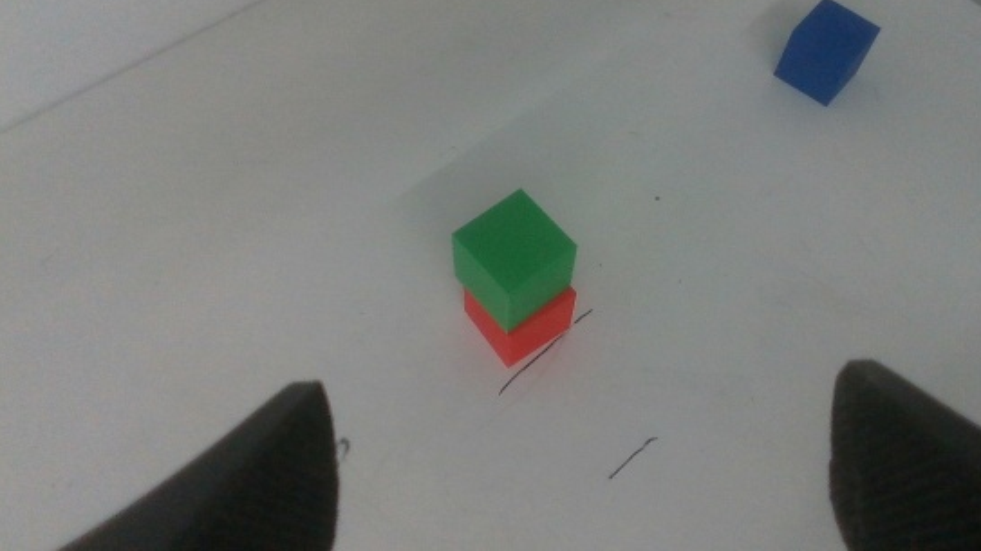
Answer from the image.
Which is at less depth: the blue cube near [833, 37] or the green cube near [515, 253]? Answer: The green cube
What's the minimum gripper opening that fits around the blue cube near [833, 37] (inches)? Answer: 2.2 in
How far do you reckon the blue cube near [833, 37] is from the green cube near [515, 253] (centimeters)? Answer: 33.5 cm
